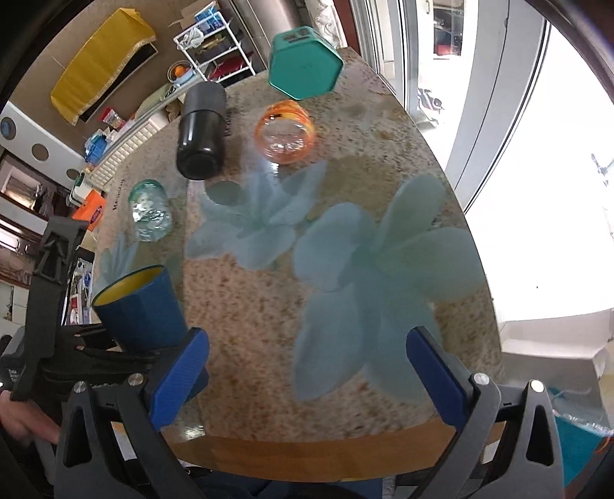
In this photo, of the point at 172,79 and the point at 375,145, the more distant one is the point at 172,79.
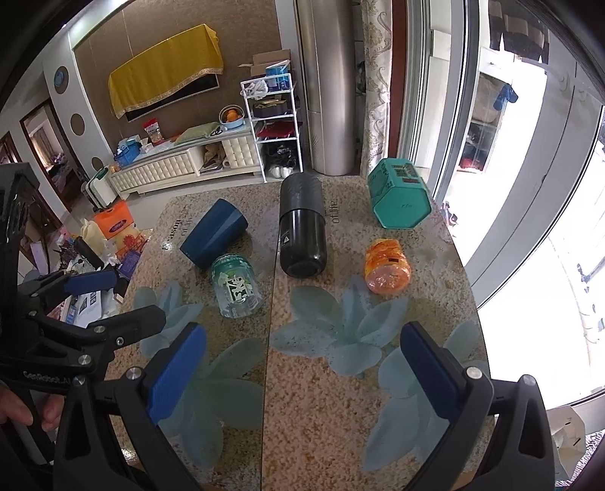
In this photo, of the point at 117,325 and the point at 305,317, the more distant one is the point at 305,317.
